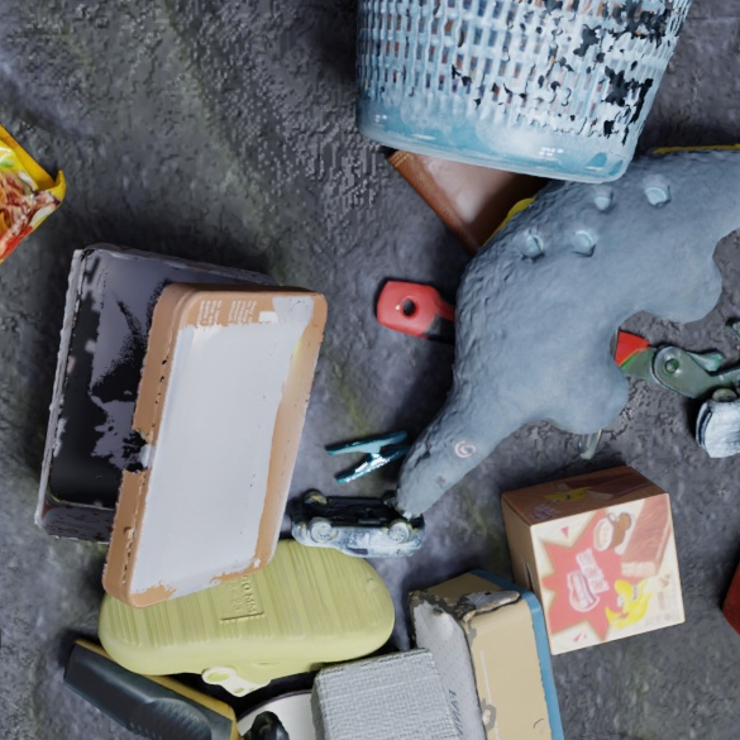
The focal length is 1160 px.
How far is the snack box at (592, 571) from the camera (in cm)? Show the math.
Edge pixels: (578, 475), (615, 640)
True size ≈ 11.4 cm
Size in the image = √((615 - 578)² + (640 - 475)²) = 169 px
Depth = focal length × true size / size in the image = 1160 × 11.4 / 169 = 78.2 cm
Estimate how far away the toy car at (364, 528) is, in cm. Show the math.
Edge pixels: (289, 521), (425, 529)
True size ≈ 9.0 cm
Size in the image = √((425 - 289)² + (529 - 521)²) = 136 px
Depth = focal length × true size / size in the image = 1160 × 9.0 / 136 = 76.8 cm
